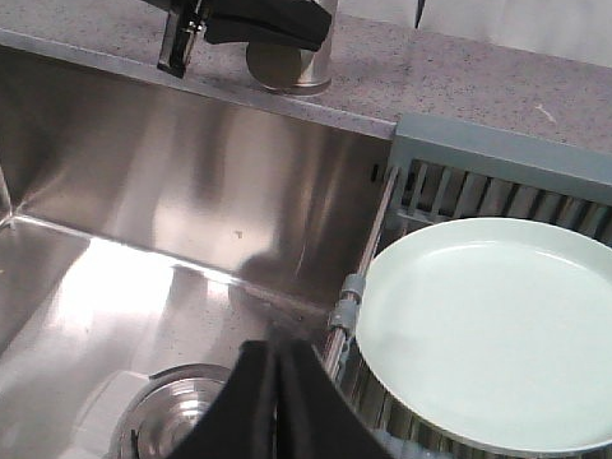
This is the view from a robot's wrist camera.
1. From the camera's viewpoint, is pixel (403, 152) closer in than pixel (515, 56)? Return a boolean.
True
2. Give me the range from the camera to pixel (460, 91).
The z-distance from the camera to pixel (460, 91) is 51.9 cm.
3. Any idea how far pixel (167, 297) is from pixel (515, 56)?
The actual distance between pixel (167, 297) and pixel (515, 56) is close to 38.7 cm.
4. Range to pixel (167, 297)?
The camera is separated from pixel (167, 297) by 59.9 cm.
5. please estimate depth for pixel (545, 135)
The estimated depth of pixel (545, 135) from the camera is 47.7 cm.
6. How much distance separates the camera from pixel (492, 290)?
The depth of pixel (492, 290) is 43.1 cm.
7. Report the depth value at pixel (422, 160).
Along the camera's viewing axis, pixel (422, 160) is 46.8 cm out.
